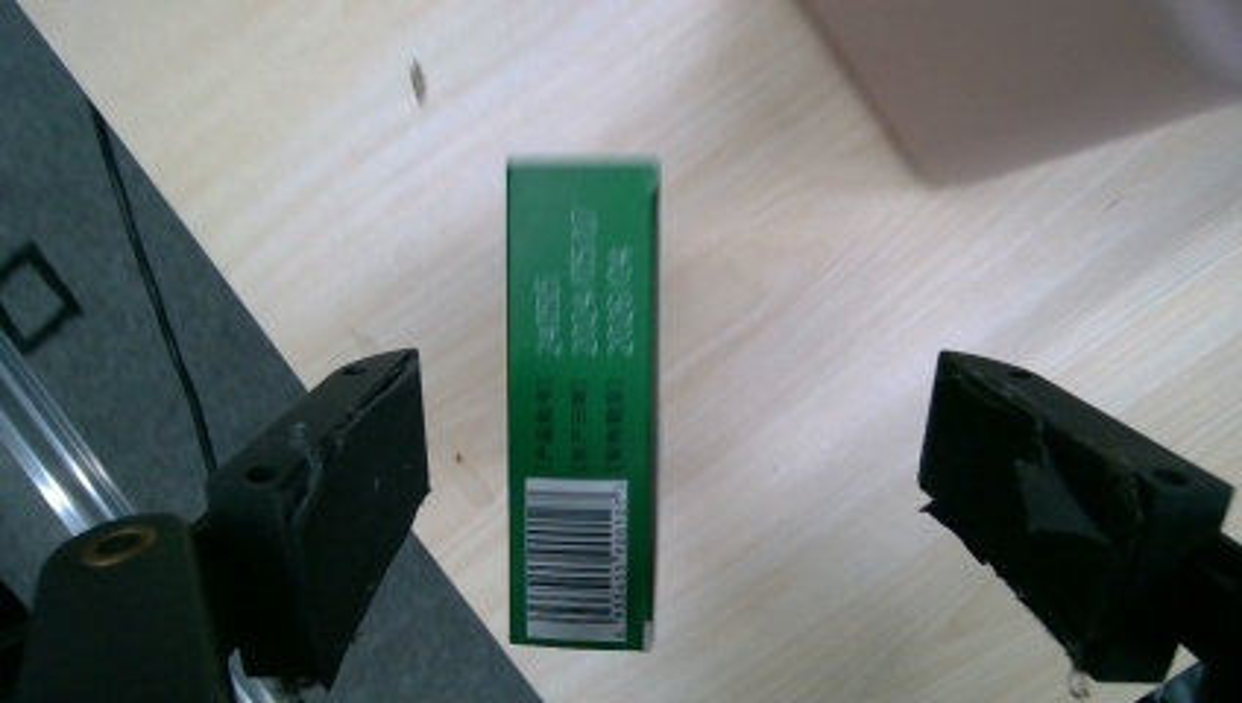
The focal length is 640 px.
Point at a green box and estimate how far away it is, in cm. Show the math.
Pixel: (584, 203)
Opposite edges: (582, 162), (582, 645)
Span in the image = 645 - 162 = 483 px
Actual span: about 9.1 cm
Distance from the camera = focal length * actual span / span in the image = 640 * 9.1 / 483 = 12.1 cm
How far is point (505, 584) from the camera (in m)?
0.27
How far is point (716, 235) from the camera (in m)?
0.26
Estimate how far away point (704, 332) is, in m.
0.26
